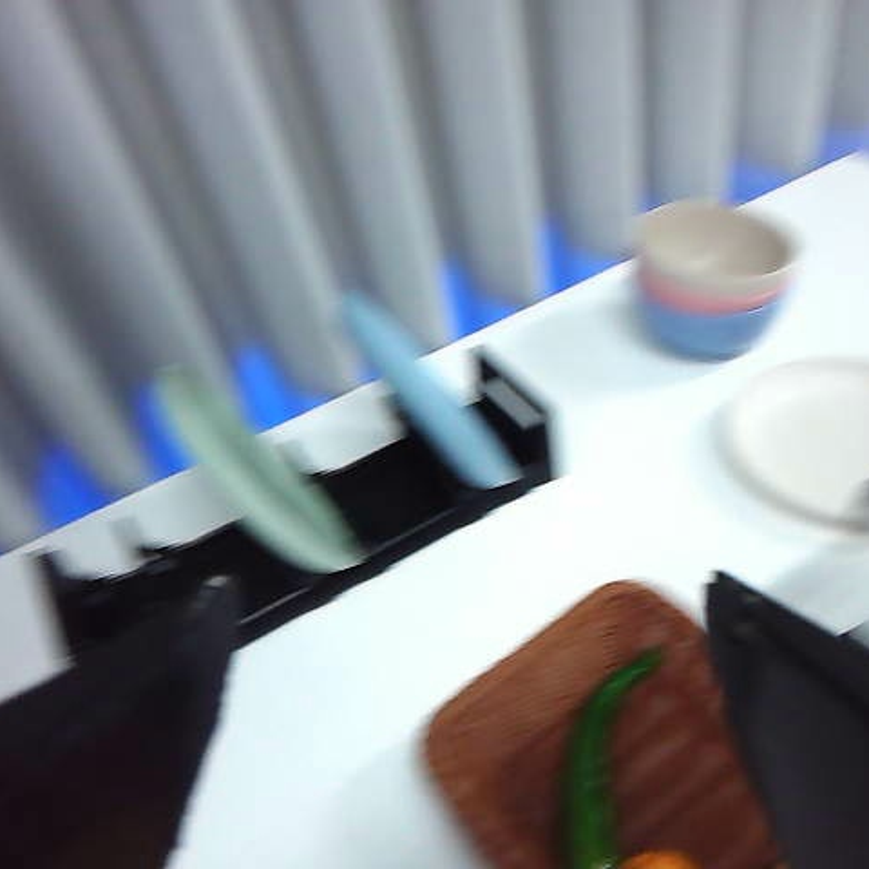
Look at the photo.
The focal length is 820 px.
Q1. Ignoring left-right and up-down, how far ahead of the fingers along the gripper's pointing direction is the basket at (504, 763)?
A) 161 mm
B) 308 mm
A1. B)

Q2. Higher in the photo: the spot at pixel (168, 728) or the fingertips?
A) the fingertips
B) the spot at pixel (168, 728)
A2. A)

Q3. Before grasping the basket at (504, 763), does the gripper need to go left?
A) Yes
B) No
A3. B)

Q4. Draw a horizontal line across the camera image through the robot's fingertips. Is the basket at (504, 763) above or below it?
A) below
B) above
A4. A)

